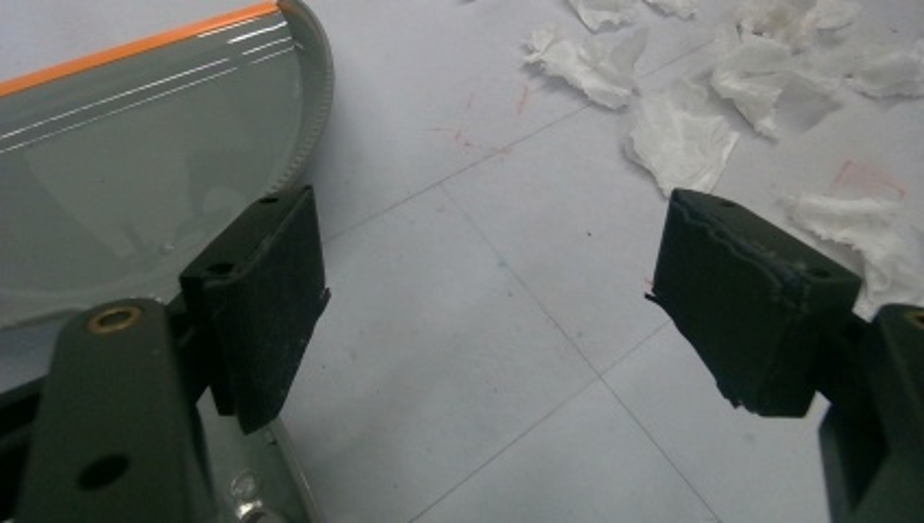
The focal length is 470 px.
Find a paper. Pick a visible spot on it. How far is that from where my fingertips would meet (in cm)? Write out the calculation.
Where the fingertips would meet: at (483, 241), depth ~ 10.8 cm
Paper: at (681, 136), depth ~ 20.3 cm
Ahead = object depth - fingertip depth = 20.3 - 10.8 = 9.5 cm
Right of the fingertips ~ 9.0 cm
Down from the fingertips ~ -5.0 cm
Straight-line distance = sqrt(ahead**2 + right**2 + down**2) = sqrt(9.5**2 + 9.0**2 + (-5.0)**2) = 14.0 cm
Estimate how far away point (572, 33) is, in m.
0.234
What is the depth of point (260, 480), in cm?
13.1
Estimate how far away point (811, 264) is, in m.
0.075
